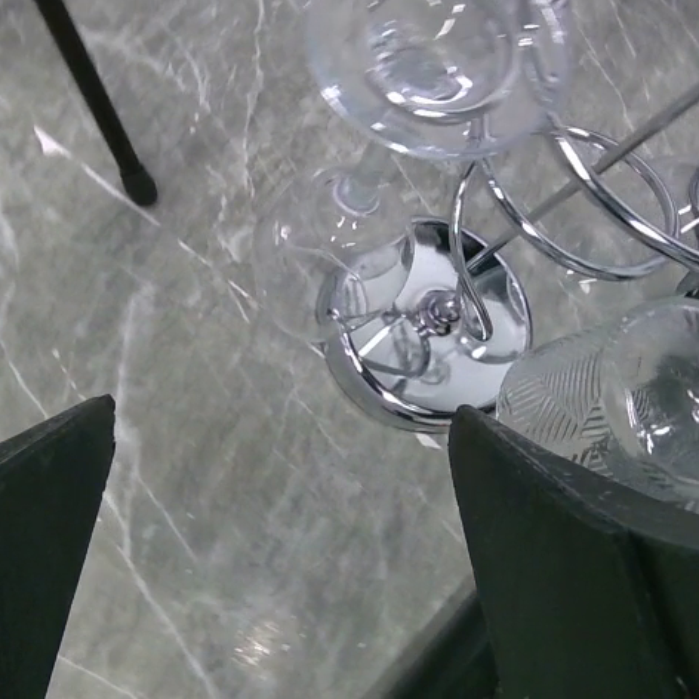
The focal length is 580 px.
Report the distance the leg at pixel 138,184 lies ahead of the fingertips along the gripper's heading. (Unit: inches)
about 8.5 inches

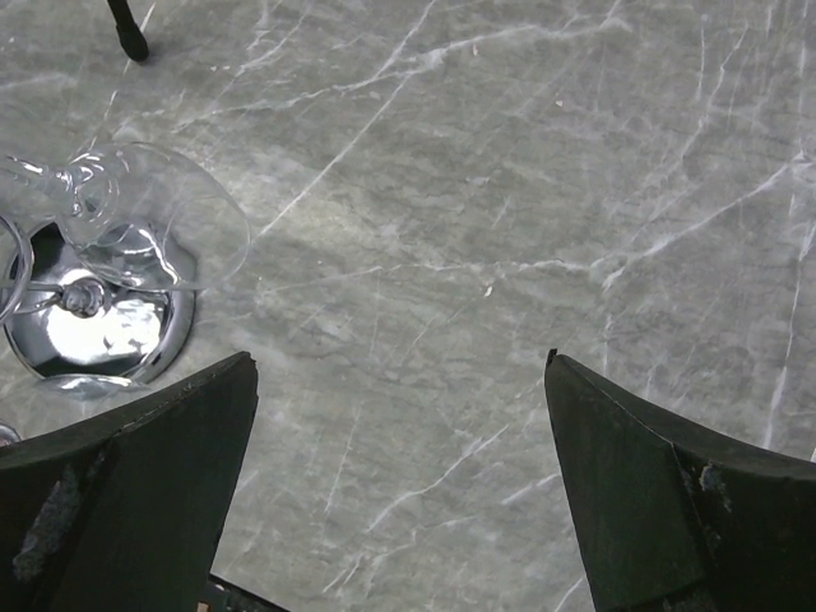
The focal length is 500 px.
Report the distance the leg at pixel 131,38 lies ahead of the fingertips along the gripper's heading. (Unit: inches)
about 12.4 inches

